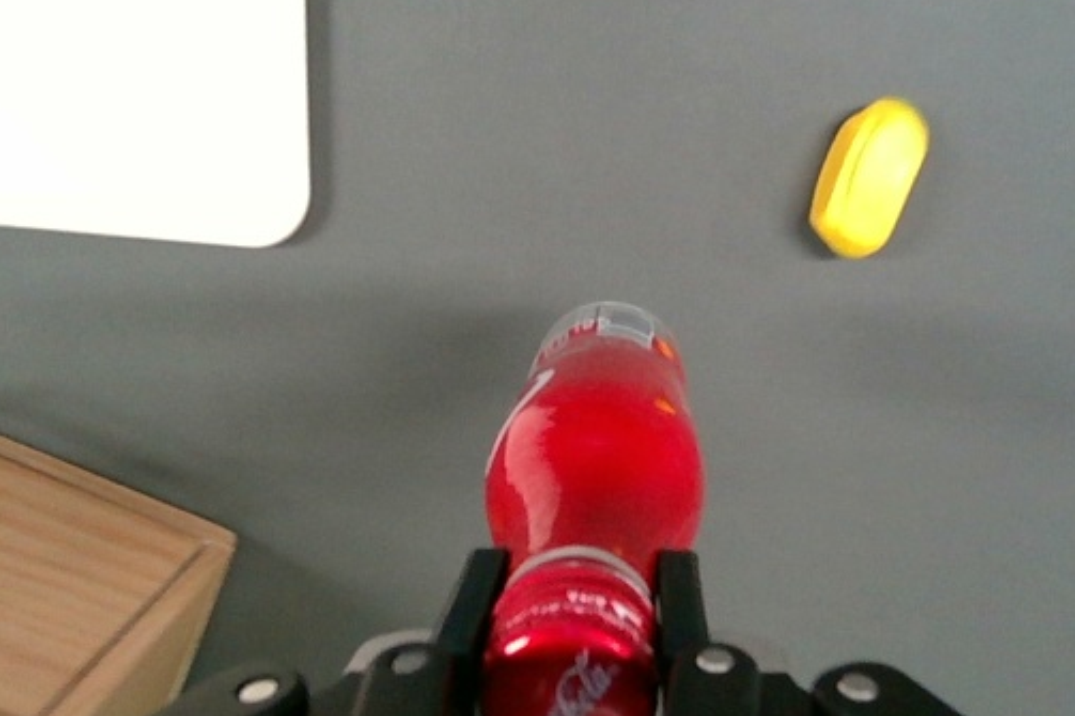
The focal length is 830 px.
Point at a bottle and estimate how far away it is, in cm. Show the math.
Position in the image: (597, 464)
Opposite edges: (493, 536), (692, 540)
Size in the image = √((692 - 493)² + (540 - 536)²) = 199 px
Actual size ≈ 4.1 cm
Distance from the camera = focal length × actual size / size in the image = 830 × 4.1 / 199 = 17.1 cm
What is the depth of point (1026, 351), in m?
0.48
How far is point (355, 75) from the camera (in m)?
0.44
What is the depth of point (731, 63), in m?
0.44
